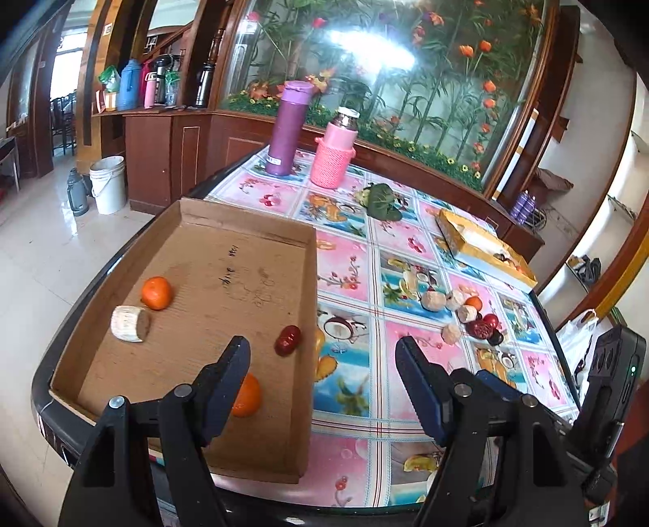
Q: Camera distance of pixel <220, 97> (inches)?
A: 43.8
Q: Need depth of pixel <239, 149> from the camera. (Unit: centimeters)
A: 128.7
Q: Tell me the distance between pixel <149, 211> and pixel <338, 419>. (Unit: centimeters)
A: 180.9
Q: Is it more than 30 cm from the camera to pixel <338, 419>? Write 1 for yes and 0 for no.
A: 0
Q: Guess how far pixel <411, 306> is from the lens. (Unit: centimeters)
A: 33.2
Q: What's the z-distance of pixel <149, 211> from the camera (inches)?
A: 55.1
